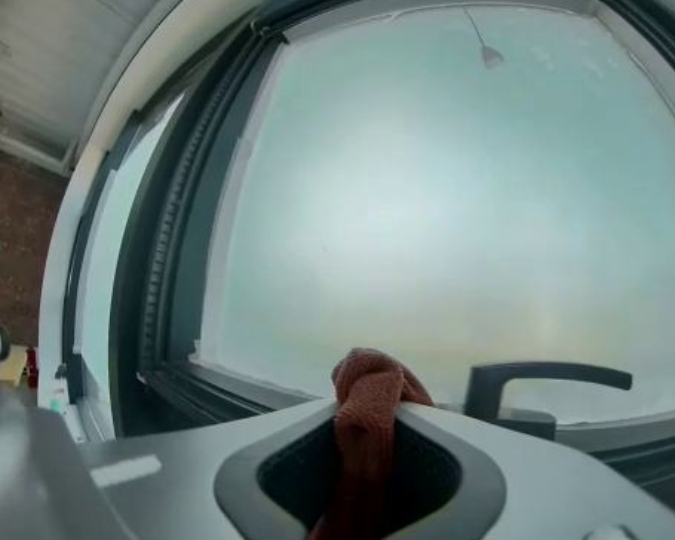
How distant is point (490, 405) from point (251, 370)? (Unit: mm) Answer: 271 mm.
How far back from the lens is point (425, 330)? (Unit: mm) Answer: 191 mm.
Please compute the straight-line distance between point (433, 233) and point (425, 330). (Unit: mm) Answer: 96 mm.
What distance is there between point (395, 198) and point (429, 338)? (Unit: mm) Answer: 152 mm.
